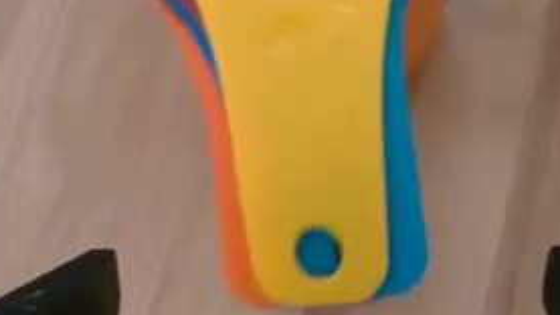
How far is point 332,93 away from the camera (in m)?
0.14

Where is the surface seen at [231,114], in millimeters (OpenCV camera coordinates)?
(-11, -9, 144)

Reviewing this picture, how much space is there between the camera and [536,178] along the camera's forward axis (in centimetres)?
18.7

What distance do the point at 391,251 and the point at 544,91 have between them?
89 millimetres

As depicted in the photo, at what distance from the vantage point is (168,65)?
0.748ft

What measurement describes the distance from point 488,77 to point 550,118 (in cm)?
2.2

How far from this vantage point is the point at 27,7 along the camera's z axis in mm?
252

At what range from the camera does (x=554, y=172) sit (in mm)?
186

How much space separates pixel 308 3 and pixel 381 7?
1.6 centimetres

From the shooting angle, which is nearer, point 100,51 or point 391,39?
point 391,39

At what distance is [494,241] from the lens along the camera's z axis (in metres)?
0.18

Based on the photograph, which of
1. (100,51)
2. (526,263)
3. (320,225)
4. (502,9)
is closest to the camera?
(320,225)

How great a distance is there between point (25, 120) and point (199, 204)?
0.250 ft

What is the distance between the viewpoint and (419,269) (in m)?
0.14

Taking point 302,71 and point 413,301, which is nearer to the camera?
point 302,71

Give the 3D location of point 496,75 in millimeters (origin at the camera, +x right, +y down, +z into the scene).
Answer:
(66, -25, 200)

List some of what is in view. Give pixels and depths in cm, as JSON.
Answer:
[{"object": "nested cups", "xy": [304, 43], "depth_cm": 14.5}]

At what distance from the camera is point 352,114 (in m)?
0.14
